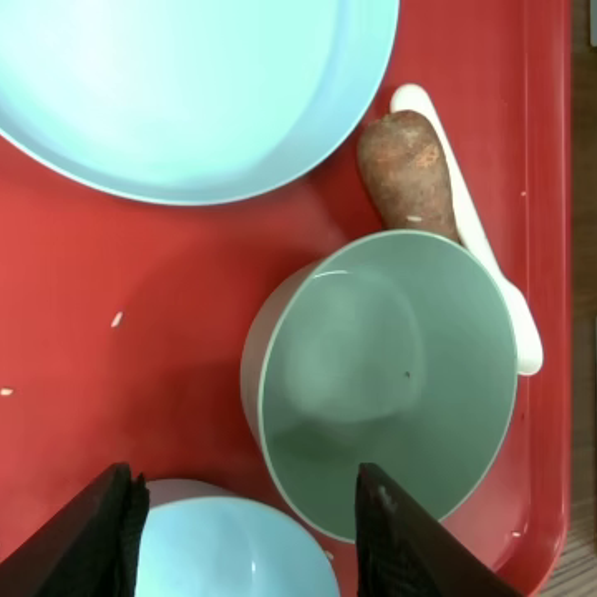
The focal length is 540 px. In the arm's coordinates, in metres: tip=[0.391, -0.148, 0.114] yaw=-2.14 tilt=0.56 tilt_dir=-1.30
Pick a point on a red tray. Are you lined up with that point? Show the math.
Red tray: pixel (133, 332)
Going straight down, the gripper lands at: (126, 372)
Gap right in the image ≈ 0.003 m
Gap up in the image ≈ 0.016 m
Image right, in the arm's axes = (cos(yaw), sin(yaw)) = (cos(-2.14), sin(-2.14)) = (-0.539, -0.842)
Image up, in the arm's axes = (-sin(yaw), cos(yaw)) = (0.842, -0.539)
Move = gap right × image right + gap up × image up = 0.003 × (-0.539, -0.842) + 0.016 × (0.842, -0.539) = (0.012, -0.011) m
New position = tip + move = (0.391, -0.148) + (0.012, -0.011) = (0.403, -0.159) m
Length of the move = √(0.012² + (-0.011)²) = 0.016 m
Lined up (within 0.02 m)? 0.016 < 0.02, so yes
